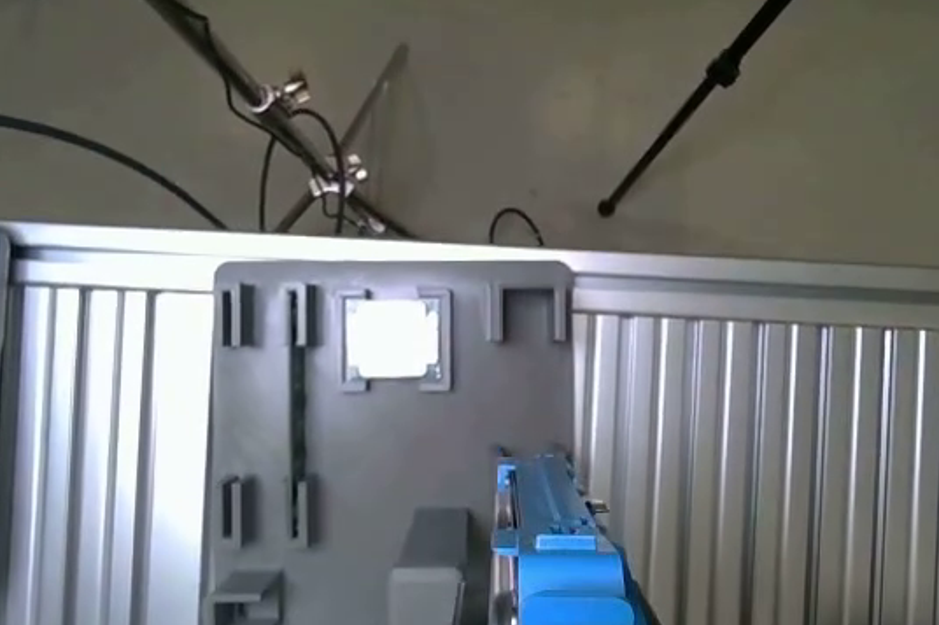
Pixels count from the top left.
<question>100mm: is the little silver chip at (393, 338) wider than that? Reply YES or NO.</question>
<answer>NO</answer>
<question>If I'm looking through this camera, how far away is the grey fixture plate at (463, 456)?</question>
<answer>approx. 40.0cm</answer>
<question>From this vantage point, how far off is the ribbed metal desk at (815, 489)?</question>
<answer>approx. 41.3cm</answer>
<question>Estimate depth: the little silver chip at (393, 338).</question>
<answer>approx. 38.7cm</answer>
